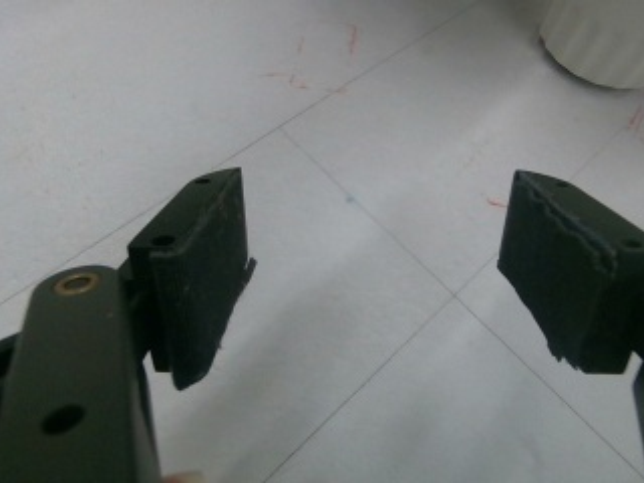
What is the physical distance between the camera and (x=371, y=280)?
14.6cm

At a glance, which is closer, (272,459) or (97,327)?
(97,327)

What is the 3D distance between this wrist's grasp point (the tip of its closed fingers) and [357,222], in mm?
48

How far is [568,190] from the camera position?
0.303 ft

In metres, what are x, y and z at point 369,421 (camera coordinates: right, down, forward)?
(0.014, 0.052, 0.126)

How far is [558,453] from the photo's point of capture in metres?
0.122

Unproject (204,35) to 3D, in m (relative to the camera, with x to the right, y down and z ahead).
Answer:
(-0.052, -0.091, 0.196)

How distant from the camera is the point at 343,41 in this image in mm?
196

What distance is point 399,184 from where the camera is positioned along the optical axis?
0.534 feet

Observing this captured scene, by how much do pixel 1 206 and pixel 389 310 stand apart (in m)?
0.137

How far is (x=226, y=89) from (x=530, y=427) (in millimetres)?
165

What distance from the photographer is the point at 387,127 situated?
17.5 cm

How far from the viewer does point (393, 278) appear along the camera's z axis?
14.6 centimetres

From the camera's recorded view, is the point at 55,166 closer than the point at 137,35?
Yes

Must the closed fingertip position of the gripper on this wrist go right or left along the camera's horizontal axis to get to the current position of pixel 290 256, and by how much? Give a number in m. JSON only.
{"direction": "left", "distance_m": 0.021}

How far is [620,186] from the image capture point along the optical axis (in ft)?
0.535

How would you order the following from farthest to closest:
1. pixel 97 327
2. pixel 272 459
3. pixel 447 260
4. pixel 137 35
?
pixel 137 35, pixel 447 260, pixel 272 459, pixel 97 327

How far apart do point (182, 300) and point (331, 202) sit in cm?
8.7

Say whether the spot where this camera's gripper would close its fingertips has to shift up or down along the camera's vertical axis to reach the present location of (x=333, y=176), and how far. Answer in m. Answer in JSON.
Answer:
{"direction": "up", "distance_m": 0.020}

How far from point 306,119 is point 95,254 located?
91 mm

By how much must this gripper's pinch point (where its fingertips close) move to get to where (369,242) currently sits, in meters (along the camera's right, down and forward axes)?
(0.006, 0.005, 0.045)

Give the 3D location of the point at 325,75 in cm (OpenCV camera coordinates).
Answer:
(0.2, -7.1, 18.6)

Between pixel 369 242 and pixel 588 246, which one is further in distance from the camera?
pixel 369 242

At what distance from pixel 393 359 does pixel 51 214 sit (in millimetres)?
125

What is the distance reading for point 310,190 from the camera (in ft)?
0.528

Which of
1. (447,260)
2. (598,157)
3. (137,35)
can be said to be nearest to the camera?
(447,260)

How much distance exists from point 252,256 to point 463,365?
0.077 m
